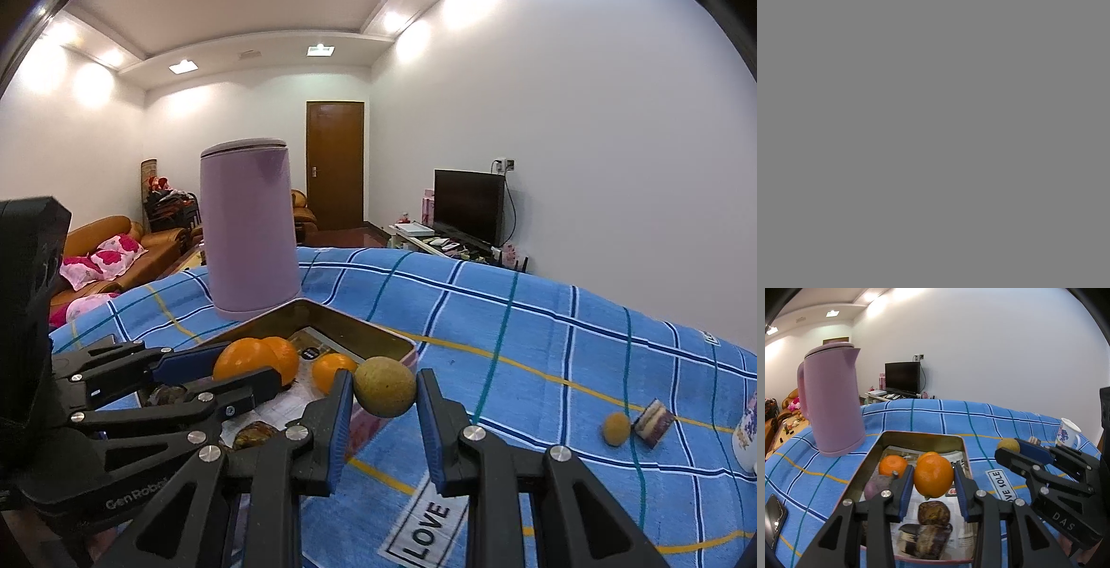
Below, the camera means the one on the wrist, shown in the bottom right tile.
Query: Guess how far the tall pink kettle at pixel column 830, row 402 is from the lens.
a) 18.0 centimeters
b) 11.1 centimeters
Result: a
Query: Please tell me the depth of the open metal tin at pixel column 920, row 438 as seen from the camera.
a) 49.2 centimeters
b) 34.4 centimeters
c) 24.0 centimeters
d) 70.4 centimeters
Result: c
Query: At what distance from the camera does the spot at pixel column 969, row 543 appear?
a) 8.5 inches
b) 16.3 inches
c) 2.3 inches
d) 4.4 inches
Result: d
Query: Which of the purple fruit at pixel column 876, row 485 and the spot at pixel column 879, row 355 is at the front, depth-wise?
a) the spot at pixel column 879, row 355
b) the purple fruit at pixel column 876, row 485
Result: b
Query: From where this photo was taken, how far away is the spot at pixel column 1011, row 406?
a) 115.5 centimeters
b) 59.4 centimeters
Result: a
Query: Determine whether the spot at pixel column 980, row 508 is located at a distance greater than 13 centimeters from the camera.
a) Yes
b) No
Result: b
